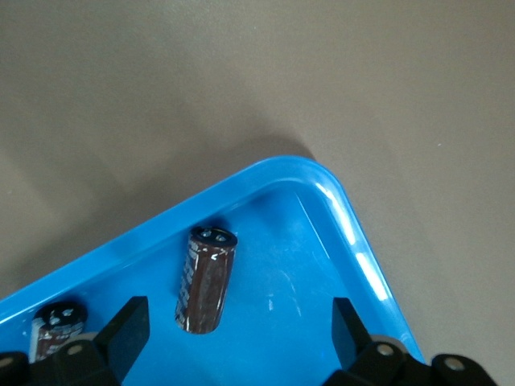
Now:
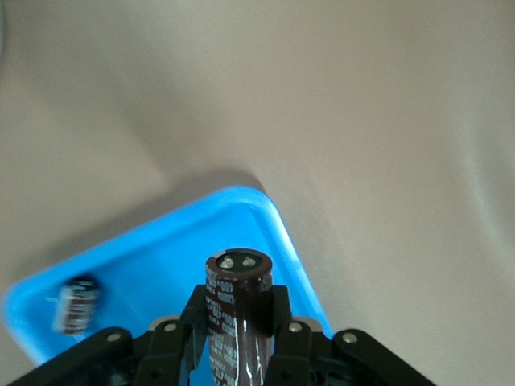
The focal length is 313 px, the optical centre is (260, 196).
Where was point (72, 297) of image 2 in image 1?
[40, 336]
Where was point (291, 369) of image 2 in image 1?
on the gripper
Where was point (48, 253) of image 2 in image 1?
[14, 271]
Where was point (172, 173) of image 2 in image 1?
[177, 145]
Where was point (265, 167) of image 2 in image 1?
[315, 129]
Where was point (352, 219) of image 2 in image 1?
[448, 202]
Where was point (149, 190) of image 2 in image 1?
[145, 173]
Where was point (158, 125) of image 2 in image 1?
[152, 72]
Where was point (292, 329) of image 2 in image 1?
on the gripper
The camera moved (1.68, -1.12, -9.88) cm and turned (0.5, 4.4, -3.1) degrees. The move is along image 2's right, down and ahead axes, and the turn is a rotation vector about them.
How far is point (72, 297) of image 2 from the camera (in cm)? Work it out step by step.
Same point in image 1: (40, 336)
Lens distortion: small
Without the rotation = (40, 336) rotated by (-0.5, -4.4, 3.1) degrees = (-7, 334)
Shift in x = -7 - 72 = -79 px
Pixels from centre = -7 - 260 = -267 px
Depth = (focal length * move right - pixels from centre * move ahead) / shift = (313 * 1.68 - (-267) * (-9.88)) / (-79) = (525.84 - 2637.96) / (-79) = -2112.12 / (-79) = 26.7 cm
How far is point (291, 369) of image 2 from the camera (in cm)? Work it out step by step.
Same point in image 1: it moves with the camera, so can't triangulate
Depth ~ 8.8 cm
